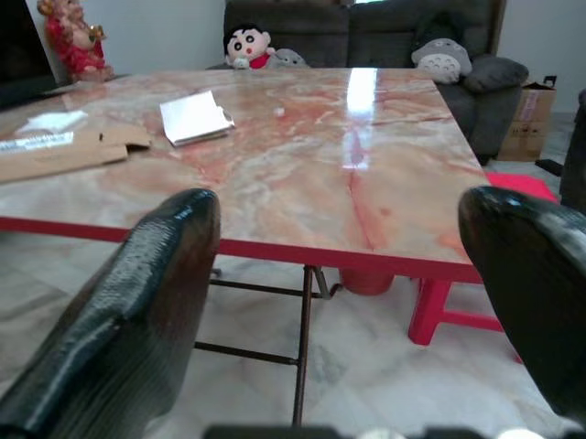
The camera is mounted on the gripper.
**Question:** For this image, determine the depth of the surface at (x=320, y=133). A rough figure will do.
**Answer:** I'd say 55 centimeters.

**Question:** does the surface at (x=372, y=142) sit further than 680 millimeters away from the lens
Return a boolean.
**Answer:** False

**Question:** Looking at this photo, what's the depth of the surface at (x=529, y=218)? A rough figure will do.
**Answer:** Somewhere near 7 centimeters.

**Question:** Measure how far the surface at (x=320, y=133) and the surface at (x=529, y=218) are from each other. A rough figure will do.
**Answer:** Just about 49 centimeters.

